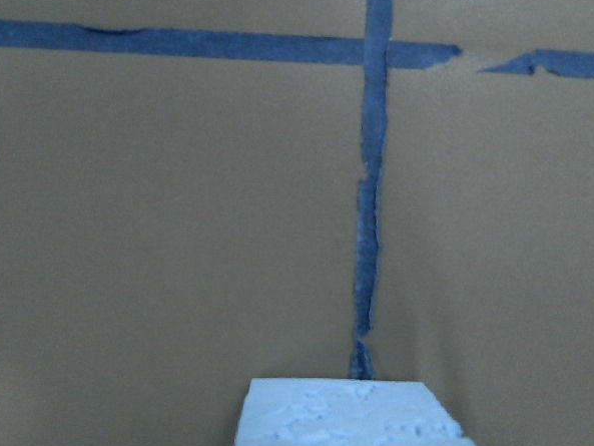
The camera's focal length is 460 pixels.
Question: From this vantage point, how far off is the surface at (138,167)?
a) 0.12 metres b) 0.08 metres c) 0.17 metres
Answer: c

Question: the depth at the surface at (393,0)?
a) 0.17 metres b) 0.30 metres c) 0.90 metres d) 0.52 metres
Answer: a

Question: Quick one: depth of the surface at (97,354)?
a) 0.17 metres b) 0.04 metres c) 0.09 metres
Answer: a

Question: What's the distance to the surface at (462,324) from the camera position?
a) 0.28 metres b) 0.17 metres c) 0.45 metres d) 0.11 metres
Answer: b

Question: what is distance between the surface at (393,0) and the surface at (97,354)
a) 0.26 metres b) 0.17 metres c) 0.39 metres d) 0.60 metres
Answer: b

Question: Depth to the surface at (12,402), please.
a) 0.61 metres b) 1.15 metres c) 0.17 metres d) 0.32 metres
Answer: c

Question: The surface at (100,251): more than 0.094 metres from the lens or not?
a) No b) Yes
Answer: b

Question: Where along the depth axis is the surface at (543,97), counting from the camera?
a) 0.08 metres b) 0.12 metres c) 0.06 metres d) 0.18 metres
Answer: d

